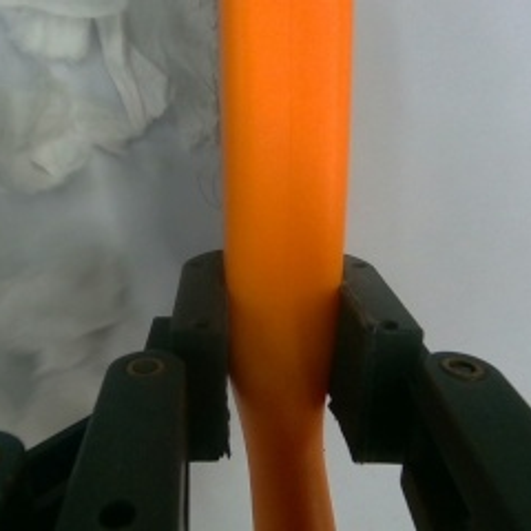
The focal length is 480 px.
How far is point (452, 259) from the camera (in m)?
0.174
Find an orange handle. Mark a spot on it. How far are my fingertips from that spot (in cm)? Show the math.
Where the fingertips would meet: at (269, 293), depth ≈ 11.2 cm
Orange handle: at (286, 36), depth ≈ 7.6 cm
Ahead = object depth − fingertip depth = 7.6 − 11.2 = -3.6 cm
Right of the fingertips ≈ 0.0 cm
Down from the fingertips ≈ -4.3 cm
Straight-line distance = √(ahead² + right² + down²) = √((-3.6)² + 0.0² + (-4.3)²) = 5.6 cm
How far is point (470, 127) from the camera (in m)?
0.169
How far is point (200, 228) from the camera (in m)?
0.152
